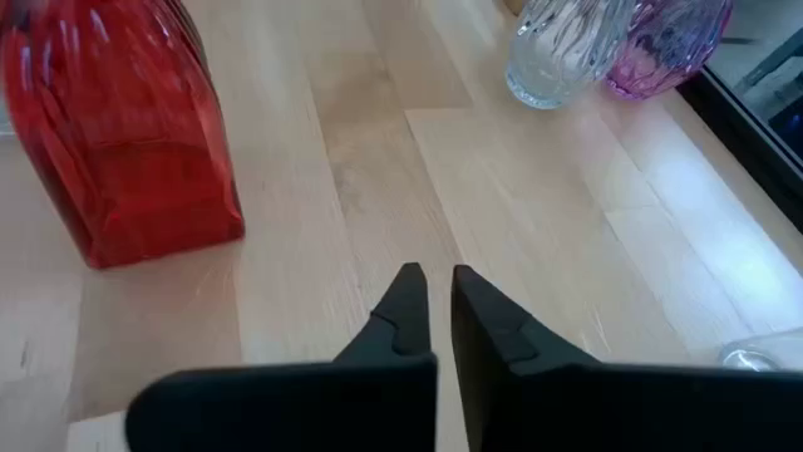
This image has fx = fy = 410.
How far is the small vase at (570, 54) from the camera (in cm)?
22.9
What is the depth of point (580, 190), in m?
0.223
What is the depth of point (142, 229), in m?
0.132
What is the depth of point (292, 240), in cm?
16.2
